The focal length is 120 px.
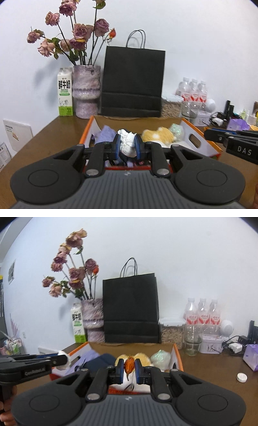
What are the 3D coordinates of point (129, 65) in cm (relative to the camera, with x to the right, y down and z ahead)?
(0.8, -17.7, 48.0)

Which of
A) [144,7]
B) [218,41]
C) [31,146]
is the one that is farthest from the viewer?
[218,41]

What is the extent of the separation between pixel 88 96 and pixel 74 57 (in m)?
0.19

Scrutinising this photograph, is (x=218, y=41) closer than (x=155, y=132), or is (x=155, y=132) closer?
(x=155, y=132)

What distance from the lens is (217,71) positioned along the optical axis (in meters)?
0.59

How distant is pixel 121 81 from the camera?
0.50 metres

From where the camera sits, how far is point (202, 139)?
0.30m

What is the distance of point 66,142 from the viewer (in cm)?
33.9

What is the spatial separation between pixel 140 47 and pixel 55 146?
571 mm

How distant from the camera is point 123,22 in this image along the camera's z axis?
0.51 meters

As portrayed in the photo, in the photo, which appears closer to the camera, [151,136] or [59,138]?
[151,136]

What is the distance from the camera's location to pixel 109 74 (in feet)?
1.59

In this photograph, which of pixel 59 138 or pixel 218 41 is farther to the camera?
pixel 218 41

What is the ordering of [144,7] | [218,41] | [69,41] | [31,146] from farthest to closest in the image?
[218,41], [144,7], [69,41], [31,146]

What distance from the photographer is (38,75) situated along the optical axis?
572mm

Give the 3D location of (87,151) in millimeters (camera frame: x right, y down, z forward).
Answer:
(-33, 36, 91)

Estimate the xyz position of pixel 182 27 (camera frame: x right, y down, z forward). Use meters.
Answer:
(0.310, -0.454, 0.514)

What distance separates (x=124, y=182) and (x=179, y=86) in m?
0.63

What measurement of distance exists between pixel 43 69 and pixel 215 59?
105.7 cm

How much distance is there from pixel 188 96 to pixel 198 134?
29.7 cm

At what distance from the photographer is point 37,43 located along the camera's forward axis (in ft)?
1.68

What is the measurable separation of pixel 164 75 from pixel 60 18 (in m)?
0.70

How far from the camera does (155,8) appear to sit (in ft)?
1.57
